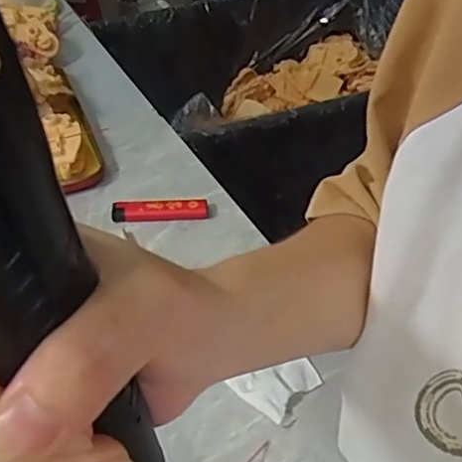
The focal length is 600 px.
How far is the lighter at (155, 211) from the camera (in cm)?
50.0
